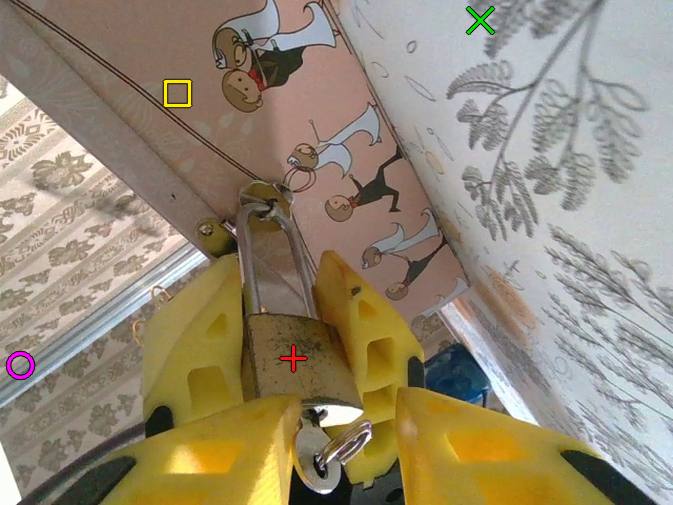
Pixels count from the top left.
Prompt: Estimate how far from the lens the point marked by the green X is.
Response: 6.2 cm.

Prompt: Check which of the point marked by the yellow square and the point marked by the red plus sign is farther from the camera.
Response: The point marked by the yellow square.

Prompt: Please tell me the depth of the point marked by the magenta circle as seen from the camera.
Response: 87.3 cm.

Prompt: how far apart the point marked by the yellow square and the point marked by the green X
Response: 9.6 cm.

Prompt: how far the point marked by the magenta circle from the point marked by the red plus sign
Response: 105.1 cm.

